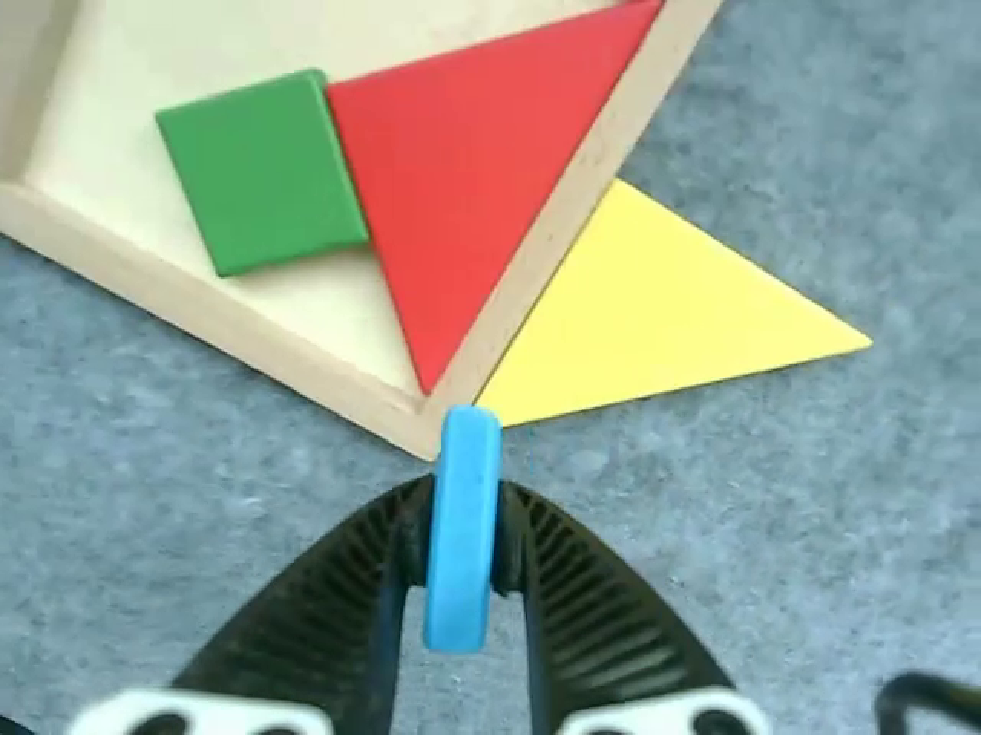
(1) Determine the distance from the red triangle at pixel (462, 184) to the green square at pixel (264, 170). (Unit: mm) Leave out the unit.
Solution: 40
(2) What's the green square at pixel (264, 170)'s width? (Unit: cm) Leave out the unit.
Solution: 3.4
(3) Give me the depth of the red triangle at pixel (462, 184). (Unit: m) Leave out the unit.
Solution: 0.143
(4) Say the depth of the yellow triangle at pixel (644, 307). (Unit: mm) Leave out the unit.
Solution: 151
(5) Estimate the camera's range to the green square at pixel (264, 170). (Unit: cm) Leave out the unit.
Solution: 14.1
